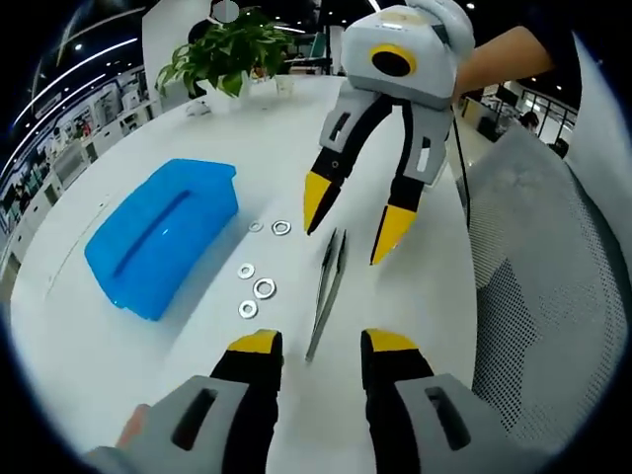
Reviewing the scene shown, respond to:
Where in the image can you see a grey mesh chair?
(533, 297)

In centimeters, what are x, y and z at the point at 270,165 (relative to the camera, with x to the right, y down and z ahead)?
(-7.2, -10.5, 28.5)

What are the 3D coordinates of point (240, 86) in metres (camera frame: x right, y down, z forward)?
(-0.204, -0.389, 0.404)

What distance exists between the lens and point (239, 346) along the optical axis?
81mm

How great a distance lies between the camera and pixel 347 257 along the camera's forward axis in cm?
18.5

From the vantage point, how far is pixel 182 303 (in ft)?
0.47

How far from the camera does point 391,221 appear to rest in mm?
136

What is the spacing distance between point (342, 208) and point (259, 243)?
0.317 ft

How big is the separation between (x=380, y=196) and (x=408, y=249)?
8.3 cm

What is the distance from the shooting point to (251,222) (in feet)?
0.69

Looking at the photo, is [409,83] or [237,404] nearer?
[237,404]

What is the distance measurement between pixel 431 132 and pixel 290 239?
151 mm

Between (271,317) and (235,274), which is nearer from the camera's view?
(271,317)

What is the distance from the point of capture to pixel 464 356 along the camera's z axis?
119 millimetres

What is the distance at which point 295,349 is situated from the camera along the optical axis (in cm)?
13.1

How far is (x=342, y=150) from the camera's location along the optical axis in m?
0.14

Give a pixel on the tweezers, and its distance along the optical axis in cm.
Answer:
(332, 293), 16.1 cm

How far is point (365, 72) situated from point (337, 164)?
0.235 feet

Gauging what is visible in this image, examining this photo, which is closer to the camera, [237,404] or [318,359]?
[237,404]
